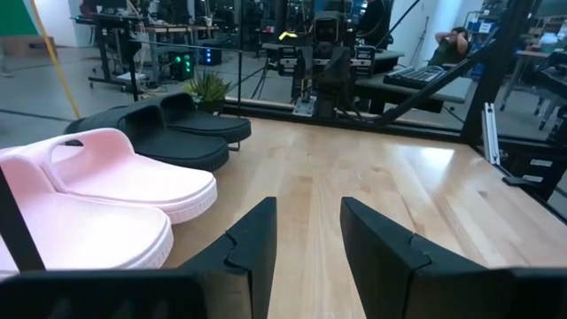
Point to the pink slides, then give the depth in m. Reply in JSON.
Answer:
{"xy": [105, 191], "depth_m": 0.258}

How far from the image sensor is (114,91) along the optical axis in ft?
12.99

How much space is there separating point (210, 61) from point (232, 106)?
503.8 cm

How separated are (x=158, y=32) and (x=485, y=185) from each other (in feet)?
17.01

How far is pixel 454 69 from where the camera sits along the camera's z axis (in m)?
0.68

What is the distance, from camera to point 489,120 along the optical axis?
25.31 inches

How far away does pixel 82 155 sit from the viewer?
28.1 centimetres

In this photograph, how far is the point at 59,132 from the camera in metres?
2.56

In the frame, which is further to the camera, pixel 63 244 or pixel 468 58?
pixel 468 58

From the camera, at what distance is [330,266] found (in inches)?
11.68

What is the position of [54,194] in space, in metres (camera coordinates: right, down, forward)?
(-0.200, 0.028, 0.245)

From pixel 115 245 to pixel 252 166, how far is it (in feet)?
1.00

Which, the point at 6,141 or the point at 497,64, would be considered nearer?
the point at 497,64

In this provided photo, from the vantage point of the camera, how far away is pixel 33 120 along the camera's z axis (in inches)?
109.12

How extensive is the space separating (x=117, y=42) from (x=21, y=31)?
149.2cm

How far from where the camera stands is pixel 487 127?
0.64m

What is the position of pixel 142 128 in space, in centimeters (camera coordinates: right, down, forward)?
(-19.1, -4.5, 38.0)
